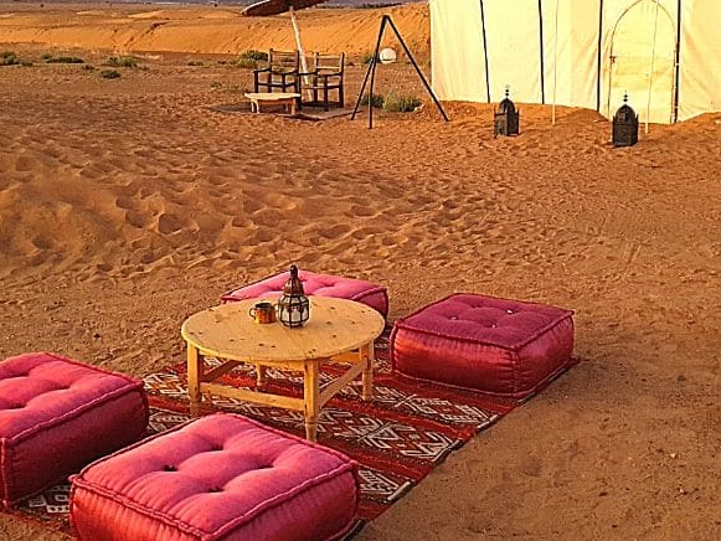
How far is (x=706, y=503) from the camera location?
4113 millimetres

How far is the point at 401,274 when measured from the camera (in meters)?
7.55

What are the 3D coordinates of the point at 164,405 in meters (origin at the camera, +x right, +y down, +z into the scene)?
(-1.01, 0.69, 5.23)

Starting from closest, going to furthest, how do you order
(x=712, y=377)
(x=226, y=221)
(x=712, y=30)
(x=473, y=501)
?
(x=473, y=501) → (x=712, y=377) → (x=226, y=221) → (x=712, y=30)

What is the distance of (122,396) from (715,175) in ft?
28.1

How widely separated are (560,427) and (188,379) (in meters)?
1.90

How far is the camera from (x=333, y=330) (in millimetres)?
4880

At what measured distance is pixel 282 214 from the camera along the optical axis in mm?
9163

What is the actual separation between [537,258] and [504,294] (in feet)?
3.39

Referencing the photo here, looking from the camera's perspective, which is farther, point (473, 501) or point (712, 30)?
point (712, 30)

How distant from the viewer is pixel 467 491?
4243 mm

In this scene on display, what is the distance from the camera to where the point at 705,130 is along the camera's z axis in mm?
13860

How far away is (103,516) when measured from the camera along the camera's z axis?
3.63 meters

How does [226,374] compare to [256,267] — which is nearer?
[226,374]

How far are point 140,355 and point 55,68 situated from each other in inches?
857

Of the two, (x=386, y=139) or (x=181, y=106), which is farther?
(x=181, y=106)

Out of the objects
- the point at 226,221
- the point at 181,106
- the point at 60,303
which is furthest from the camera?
the point at 181,106

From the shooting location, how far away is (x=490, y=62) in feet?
54.4

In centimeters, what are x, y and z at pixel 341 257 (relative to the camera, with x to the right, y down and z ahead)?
(-15, -11, 806)

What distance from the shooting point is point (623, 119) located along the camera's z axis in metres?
13.1

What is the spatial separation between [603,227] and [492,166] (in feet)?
10.4

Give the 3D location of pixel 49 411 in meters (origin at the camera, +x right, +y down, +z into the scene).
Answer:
(-1.32, 0.59, 4.32)

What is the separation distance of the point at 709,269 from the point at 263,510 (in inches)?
199
